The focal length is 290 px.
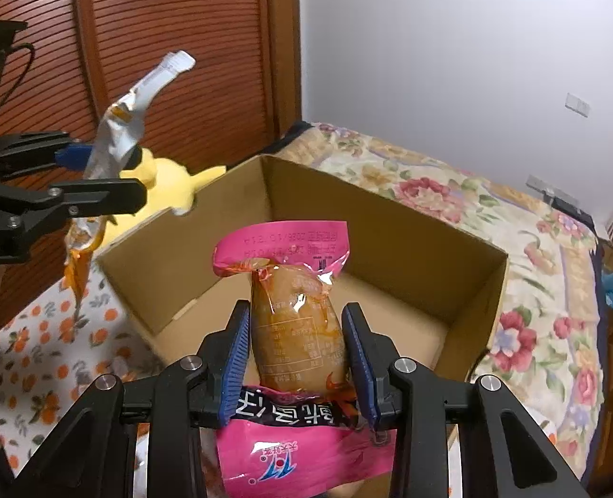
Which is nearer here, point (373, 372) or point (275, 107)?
point (373, 372)

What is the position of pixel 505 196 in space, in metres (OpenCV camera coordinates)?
(0.810, -0.200, 0.971)

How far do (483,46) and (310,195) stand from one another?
170.4 cm

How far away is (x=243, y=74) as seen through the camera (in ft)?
3.144

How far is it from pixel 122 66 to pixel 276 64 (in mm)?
660

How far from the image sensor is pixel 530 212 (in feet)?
2.954

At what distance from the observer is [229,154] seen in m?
1.093

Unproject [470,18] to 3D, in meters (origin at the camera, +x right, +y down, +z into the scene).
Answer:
(0.961, -1.292, 1.077)

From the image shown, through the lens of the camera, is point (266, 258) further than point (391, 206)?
No

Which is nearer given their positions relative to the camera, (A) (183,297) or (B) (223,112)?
(A) (183,297)

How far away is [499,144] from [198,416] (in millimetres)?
2013

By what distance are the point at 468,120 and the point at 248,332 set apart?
1.945m

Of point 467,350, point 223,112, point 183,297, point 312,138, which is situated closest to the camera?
point 467,350

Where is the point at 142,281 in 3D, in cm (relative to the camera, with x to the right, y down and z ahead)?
(-17.0, 3.6, 27.0)

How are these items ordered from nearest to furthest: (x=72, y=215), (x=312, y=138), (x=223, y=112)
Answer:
(x=72, y=215) → (x=223, y=112) → (x=312, y=138)

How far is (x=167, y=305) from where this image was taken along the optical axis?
0.308 metres

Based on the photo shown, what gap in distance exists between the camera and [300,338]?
99 millimetres

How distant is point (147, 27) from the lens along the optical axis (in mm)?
567

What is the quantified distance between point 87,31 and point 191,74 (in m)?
0.403

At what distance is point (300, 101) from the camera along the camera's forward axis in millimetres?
2062

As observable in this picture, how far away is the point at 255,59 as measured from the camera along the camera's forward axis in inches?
37.76

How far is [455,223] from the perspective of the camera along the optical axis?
2.925 feet

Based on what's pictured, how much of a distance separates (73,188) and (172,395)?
107mm
